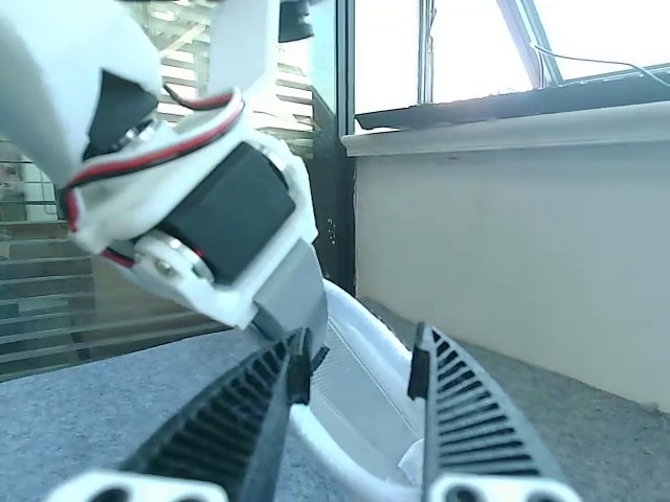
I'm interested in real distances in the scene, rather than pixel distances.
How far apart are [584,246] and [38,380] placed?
1.980ft

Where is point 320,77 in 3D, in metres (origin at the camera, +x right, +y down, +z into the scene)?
(-0.043, -0.280, 0.763)

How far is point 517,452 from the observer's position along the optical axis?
0.083 meters

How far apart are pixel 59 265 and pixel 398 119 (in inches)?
18.97

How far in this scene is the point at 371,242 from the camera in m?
0.767

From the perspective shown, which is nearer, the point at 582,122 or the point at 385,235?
the point at 582,122

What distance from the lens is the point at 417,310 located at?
696 mm

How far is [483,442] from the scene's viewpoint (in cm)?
8.6

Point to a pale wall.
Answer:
(523, 273)

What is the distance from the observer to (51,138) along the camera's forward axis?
4.25 inches

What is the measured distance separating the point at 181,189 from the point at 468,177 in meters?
0.513

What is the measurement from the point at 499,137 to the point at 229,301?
0.446 metres

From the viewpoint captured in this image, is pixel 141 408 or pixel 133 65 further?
pixel 141 408

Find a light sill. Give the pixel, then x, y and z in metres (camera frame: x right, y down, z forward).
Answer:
(506, 130), at (0.169, -0.129, 0.504)

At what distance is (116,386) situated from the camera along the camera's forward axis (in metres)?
0.506

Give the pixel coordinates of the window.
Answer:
(461, 41)

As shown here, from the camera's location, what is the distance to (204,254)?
128 millimetres

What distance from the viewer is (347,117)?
2.495 ft

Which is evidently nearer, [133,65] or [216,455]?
[216,455]

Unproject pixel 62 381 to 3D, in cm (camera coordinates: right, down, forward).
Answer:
(-31.3, 14.3, 52.0)
